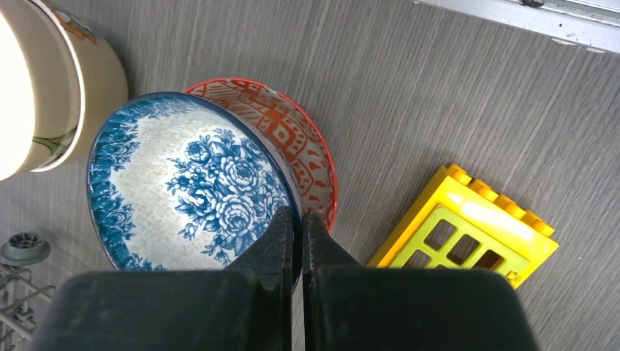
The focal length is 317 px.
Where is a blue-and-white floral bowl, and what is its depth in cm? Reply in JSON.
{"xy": [182, 183], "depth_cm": 18.2}
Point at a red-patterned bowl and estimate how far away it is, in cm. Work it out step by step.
Location: (296, 140)
Opposite edges: (222, 78), (337, 194)
Apparent size = sqrt((337 - 222)**2 + (194 - 78)**2) = 163 px
Actual size ~ 8.5 cm
Depth = focal length * actual size / apparent size = 317 * 8.5 / 163 = 16.5 cm
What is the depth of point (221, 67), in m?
0.222
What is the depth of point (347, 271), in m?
0.035
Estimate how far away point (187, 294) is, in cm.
3.3
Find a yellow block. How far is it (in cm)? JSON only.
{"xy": [468, 227], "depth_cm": 16.3}
